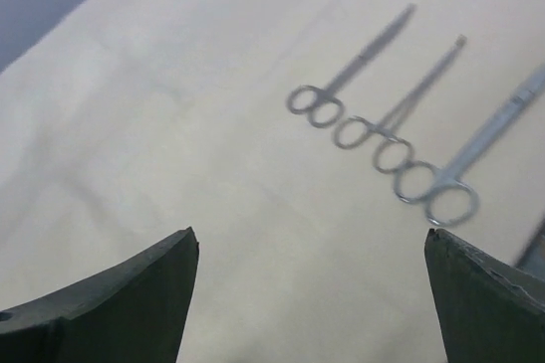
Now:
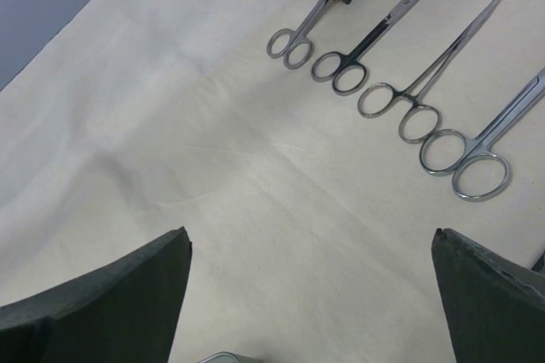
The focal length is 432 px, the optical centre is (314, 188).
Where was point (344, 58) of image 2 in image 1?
[319, 92]
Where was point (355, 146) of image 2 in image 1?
[332, 175]
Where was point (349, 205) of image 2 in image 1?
[328, 230]
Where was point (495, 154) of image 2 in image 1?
[463, 184]
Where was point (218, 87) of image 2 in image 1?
[195, 115]
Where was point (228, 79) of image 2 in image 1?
[205, 108]
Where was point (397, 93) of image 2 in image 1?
[370, 127]
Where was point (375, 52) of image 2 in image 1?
[348, 88]
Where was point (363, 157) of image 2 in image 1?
[340, 185]
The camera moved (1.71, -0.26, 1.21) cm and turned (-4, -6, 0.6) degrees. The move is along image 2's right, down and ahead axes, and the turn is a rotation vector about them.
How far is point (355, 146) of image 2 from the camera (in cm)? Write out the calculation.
Same point in image 1: (332, 175)
Lens distortion: small
Corrected for the turn = (332, 175) rotated by (4, 6, -0.6) degrees = (378, 144)
Disparity in x = 378 − 355 = 23 px
Pixels from centre = 378 − 314 = 64 px
Depth = (focal length × move right − pixels from centre × move ahead) / disparity = (432 × 1.71 − 64 × 1.21) / 23 = (738.72 − 77.44) / 23 = 661.28 / 23 = 28.8 cm
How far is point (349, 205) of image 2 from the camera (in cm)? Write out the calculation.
Same point in image 1: (328, 230)
Lens distortion: small
Corrected for the turn = (328, 230) rotated by (4, 6, -0.6) degrees = (374, 200)
Disparity in x = 374 − 349 = 25 px
Pixels from centre = 374 − 314 = 60 px
Depth = (focal length × move right − pixels from centre × move ahead) / disparity = (432 × 1.71 − 60 × 1.21) / 25 = (738.72 − 72.6) / 25 = 666.12 / 25 = 26.6 cm
